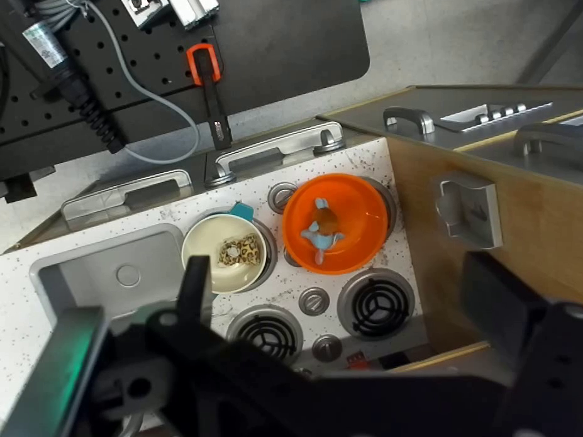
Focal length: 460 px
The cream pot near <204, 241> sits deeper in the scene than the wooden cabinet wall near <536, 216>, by 11.5 inches.
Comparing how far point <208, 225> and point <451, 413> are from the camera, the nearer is point <451, 413>.
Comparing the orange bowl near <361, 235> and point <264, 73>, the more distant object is the orange bowl near <361, 235>.
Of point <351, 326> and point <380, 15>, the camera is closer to point <351, 326>.
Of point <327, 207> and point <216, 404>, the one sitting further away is point <327, 207>.
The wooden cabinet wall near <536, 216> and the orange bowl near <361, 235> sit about 11.9 inches from each other.
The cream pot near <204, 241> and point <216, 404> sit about 25.1 inches from each other.
